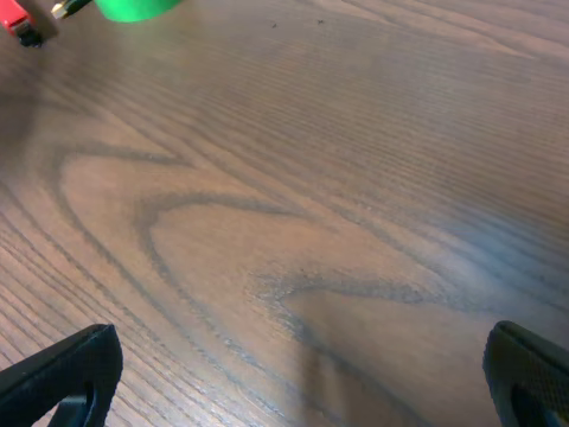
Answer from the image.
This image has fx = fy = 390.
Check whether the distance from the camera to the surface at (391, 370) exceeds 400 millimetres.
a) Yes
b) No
b
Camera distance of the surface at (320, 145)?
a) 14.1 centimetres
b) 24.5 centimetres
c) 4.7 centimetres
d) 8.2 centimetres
b
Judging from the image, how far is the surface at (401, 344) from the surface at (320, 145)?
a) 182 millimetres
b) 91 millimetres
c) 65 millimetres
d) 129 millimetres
d
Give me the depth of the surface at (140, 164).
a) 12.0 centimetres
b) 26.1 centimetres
b
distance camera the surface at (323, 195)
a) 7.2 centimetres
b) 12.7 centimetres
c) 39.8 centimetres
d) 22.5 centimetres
d
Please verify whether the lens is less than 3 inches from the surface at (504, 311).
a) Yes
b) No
b
